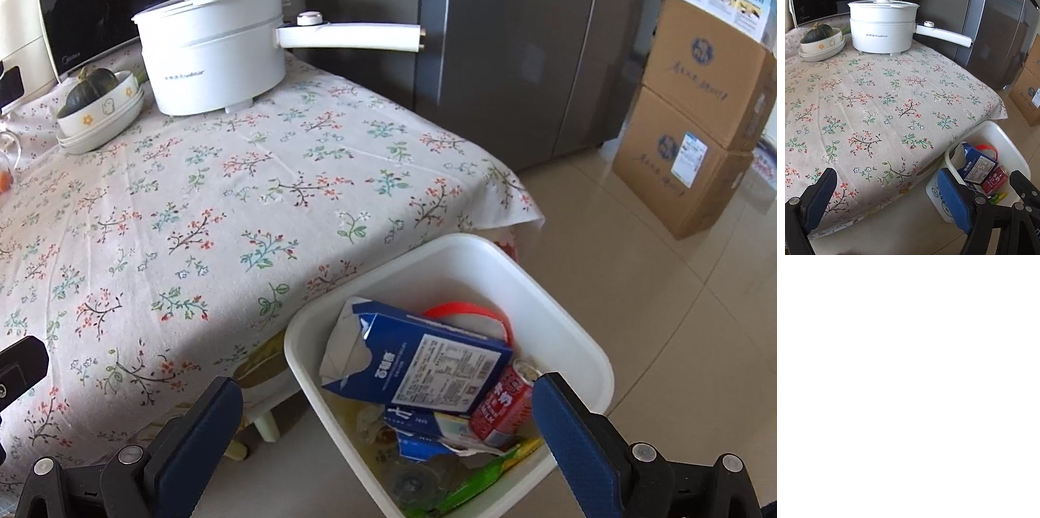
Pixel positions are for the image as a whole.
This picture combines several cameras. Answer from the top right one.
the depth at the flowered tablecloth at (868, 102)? 31.1 centimeters
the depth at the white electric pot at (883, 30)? 37.9 centimeters
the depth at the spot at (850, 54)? 44.6 centimeters
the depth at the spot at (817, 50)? 36.3 centimeters
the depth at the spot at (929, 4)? 57.0 centimeters
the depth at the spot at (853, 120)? 27.6 centimeters
